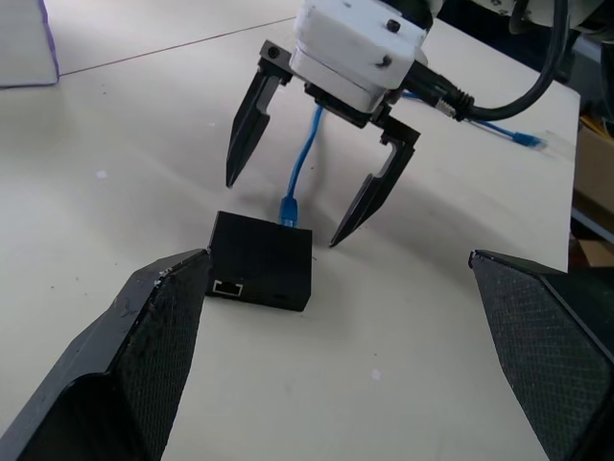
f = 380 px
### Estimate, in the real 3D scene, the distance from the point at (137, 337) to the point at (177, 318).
roughly 1.6 centimeters

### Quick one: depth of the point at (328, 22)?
roughly 14.2 centimeters

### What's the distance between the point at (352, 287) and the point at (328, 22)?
roughly 13.8 centimeters

